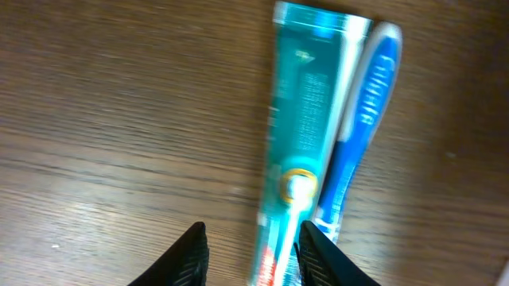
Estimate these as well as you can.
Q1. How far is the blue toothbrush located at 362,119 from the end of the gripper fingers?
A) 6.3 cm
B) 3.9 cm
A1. A

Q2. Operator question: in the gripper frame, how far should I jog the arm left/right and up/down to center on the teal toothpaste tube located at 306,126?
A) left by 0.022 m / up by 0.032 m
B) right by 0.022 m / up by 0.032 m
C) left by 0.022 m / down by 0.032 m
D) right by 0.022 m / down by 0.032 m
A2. B

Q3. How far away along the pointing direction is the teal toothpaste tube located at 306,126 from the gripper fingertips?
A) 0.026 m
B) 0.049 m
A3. A

